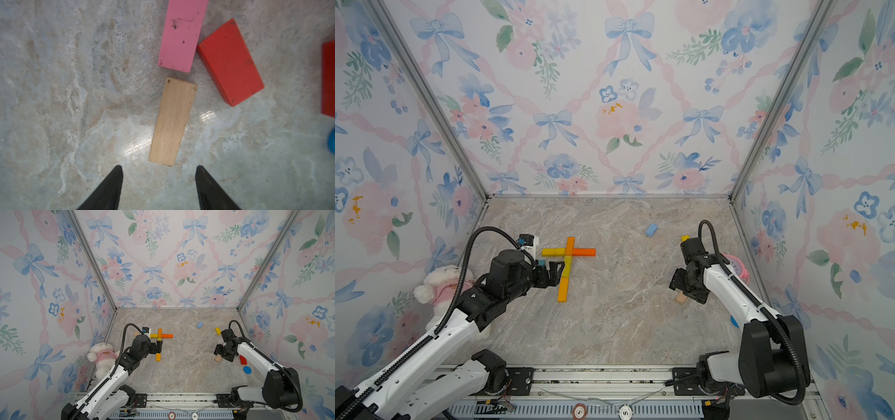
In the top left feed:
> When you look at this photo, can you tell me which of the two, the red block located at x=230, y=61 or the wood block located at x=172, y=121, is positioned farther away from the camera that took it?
the wood block
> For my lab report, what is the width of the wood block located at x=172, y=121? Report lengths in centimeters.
3.0 cm
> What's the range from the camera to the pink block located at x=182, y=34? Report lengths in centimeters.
9.6 cm
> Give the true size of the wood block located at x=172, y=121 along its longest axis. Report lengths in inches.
3.6 in
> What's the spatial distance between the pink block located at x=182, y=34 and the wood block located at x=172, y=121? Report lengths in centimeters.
7.4 cm
